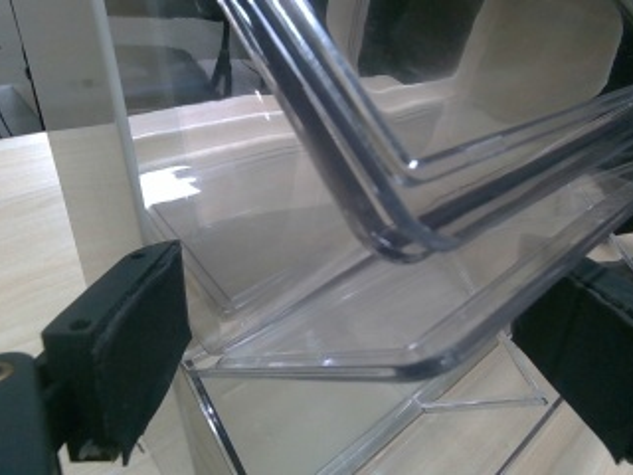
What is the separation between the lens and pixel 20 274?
0.275 metres

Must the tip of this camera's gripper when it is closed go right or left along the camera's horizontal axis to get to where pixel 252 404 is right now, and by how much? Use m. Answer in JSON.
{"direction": "left", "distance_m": 0.043}

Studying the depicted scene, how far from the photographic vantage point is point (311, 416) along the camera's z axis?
0.239m

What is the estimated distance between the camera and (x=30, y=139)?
388 millimetres

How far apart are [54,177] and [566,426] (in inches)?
16.50

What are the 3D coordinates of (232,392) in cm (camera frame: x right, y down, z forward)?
(-4.8, 8.8, 24.1)

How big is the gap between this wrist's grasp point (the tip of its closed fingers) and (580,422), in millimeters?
245

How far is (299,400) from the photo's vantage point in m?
0.245

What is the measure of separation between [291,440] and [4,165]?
32.8 centimetres

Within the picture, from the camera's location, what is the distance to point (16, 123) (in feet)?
3.904

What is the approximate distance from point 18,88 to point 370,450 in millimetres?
1516

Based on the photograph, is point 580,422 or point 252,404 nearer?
point 252,404

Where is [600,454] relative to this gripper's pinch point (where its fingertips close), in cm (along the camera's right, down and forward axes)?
(16.0, 12.0, 14.0)

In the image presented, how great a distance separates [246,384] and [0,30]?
1415 millimetres

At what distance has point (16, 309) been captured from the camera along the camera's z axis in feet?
0.838

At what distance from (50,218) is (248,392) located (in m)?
0.206

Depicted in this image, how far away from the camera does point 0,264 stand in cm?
27.9

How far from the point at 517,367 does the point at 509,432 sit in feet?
0.167

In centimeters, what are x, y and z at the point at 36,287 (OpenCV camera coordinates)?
(-18.0, 3.2, 27.0)

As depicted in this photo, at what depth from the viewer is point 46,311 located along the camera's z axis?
10.16 inches

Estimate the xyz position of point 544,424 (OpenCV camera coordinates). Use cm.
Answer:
(13.9, 11.4, 26.2)

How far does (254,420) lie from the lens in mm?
232
